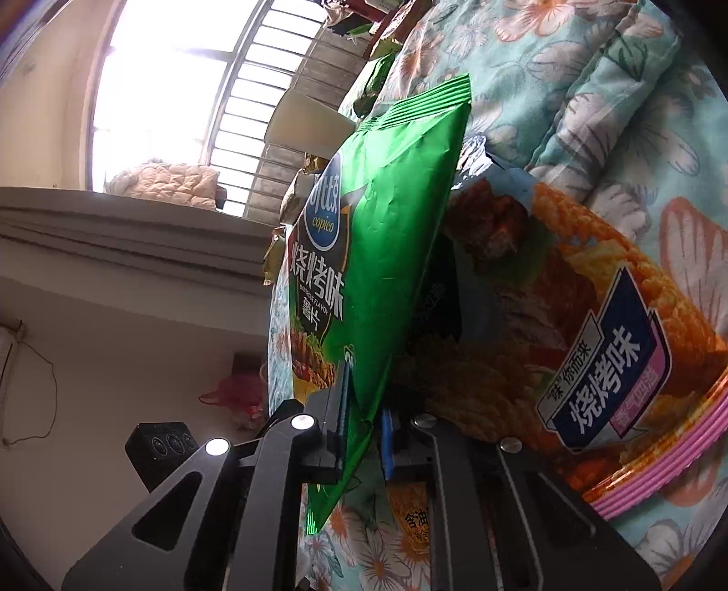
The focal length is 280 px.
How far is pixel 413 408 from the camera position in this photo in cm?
8.9

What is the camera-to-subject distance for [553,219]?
6.5 centimetres

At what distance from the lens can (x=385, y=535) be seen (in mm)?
122

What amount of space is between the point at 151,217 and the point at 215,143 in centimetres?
116.2

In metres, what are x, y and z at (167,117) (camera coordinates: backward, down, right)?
(-1.471, -1.469, -1.548)

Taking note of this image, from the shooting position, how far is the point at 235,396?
1318 mm

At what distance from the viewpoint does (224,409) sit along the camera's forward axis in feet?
4.578

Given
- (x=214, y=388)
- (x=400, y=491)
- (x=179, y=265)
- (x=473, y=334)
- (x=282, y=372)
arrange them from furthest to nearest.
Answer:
(x=214, y=388)
(x=179, y=265)
(x=282, y=372)
(x=400, y=491)
(x=473, y=334)

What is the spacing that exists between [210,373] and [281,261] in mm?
1250

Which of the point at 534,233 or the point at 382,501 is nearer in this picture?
the point at 534,233

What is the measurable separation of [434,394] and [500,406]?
3.1 centimetres

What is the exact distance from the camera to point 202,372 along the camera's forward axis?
1.342 meters

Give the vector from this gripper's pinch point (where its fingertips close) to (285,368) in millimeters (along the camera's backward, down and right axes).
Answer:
(-202, 48, -94)

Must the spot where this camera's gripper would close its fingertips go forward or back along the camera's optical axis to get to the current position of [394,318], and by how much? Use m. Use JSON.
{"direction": "back", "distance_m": 0.040}

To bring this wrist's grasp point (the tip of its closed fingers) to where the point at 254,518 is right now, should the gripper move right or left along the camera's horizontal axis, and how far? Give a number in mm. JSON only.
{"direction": "left", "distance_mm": 24}

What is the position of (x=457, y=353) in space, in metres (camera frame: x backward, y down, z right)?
(-0.096, 0.019, 0.035)

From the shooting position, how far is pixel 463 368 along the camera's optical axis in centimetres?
9.4

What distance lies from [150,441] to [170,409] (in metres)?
1.594

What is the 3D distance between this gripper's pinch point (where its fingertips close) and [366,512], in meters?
0.097

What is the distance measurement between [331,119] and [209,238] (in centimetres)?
116.1

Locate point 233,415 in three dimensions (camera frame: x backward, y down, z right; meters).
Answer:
(-1.386, 0.657, -0.727)

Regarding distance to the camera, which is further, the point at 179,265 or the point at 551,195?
the point at 179,265

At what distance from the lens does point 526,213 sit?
0.073m

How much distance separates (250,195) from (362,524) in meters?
2.521

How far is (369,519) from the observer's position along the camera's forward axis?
137 millimetres

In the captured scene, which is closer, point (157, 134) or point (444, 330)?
point (444, 330)

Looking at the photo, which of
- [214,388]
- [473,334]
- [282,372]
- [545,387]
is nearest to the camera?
[545,387]
